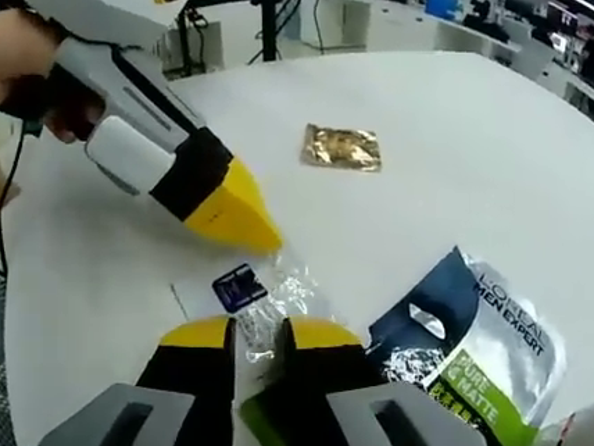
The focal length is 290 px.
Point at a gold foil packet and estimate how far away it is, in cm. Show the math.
Location: (331, 147)
Edges: (304, 143), (380, 152)
Size in pixels = √((380 − 304)² + (152 − 143)²) = 77 px
Physical size ≈ 6.6 cm
Distance from the camera = focal length × physical size ÷ size in pixels = 290 × 6.6 ÷ 77 = 24.9 cm
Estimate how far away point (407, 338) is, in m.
0.112
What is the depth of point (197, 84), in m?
0.373
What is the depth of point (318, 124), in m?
0.276
